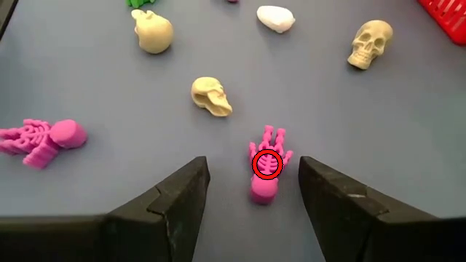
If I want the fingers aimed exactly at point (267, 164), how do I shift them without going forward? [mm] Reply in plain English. The offset is 5 millimetres right and 7 millimetres up.
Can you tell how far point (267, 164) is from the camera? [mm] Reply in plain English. Estimated at 101 millimetres.
